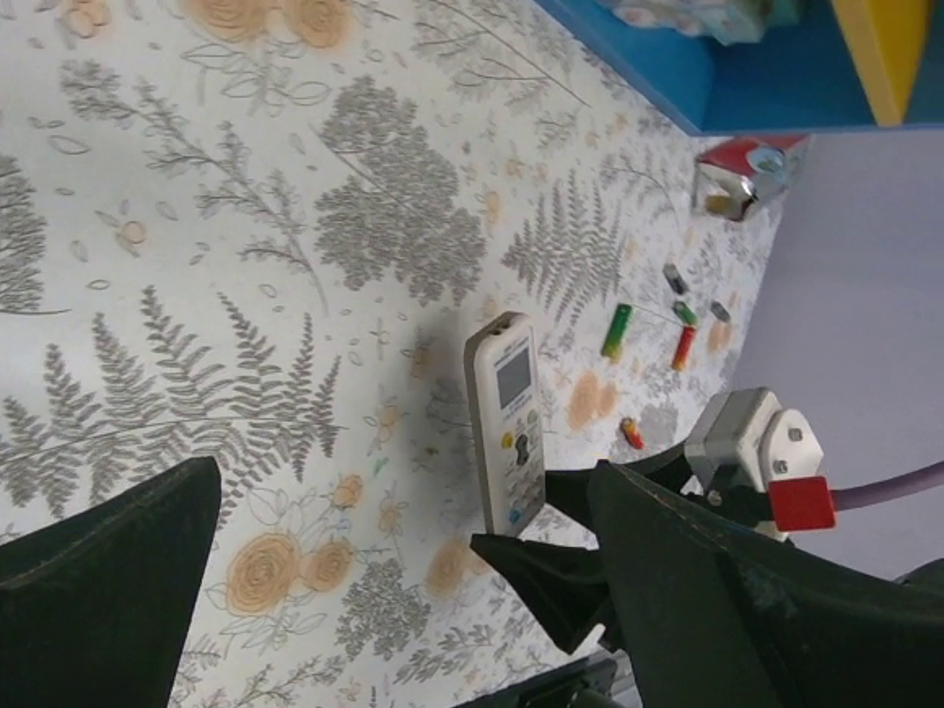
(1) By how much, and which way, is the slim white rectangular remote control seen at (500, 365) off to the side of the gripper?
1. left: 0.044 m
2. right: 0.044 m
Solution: 2
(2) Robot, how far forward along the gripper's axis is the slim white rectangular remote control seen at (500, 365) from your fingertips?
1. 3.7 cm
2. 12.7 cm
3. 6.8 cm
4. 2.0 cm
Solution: 2
